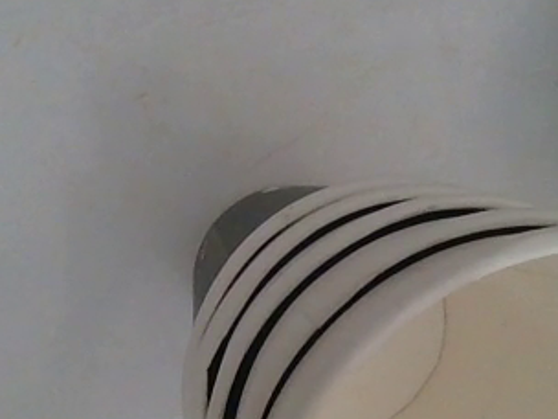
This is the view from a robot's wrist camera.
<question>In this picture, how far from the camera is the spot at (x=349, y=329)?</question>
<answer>8.6cm</answer>
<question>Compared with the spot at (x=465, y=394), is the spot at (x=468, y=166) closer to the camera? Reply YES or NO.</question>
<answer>NO</answer>
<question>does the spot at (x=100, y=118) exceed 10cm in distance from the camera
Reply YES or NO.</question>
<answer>YES</answer>
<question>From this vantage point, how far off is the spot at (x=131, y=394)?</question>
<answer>25.7cm</answer>
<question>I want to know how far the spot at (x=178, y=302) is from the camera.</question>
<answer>25.6cm</answer>
